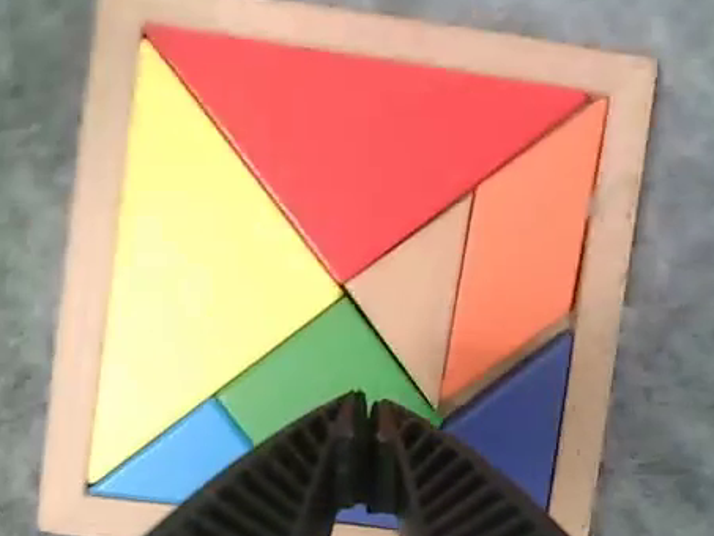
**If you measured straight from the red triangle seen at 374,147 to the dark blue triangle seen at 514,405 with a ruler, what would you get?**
Around 6.5 cm.

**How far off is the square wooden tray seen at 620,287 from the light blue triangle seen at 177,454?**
Around 10.5 cm.

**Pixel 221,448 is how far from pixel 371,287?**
Around 4.9 cm.

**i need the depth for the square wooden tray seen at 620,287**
Around 15.8 cm.

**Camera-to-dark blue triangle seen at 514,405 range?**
Around 15.8 cm.

